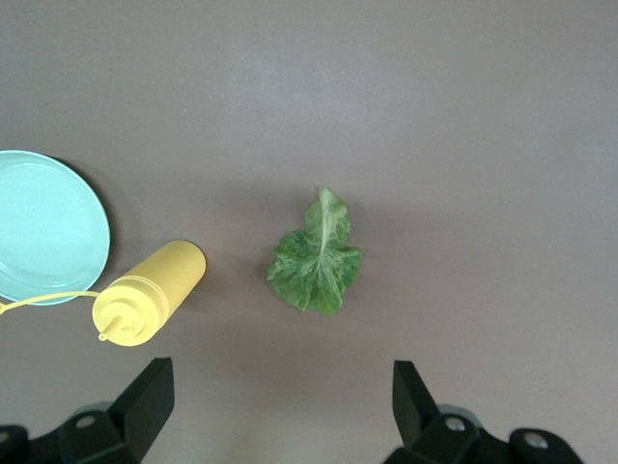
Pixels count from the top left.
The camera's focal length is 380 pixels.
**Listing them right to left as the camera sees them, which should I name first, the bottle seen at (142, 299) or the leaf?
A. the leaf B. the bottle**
A

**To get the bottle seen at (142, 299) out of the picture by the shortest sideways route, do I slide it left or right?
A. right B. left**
B

